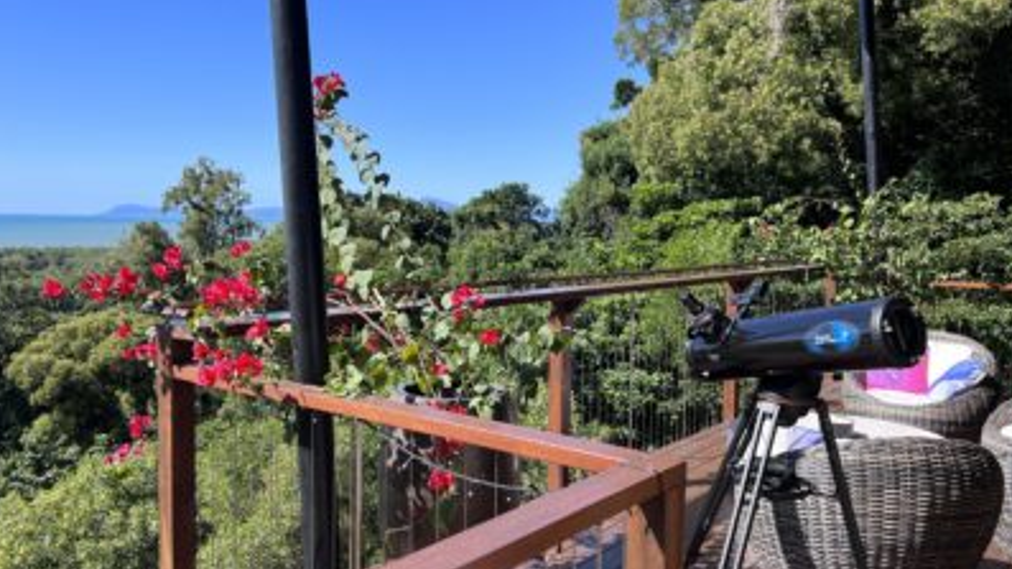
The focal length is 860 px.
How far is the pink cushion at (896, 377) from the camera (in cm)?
383.8
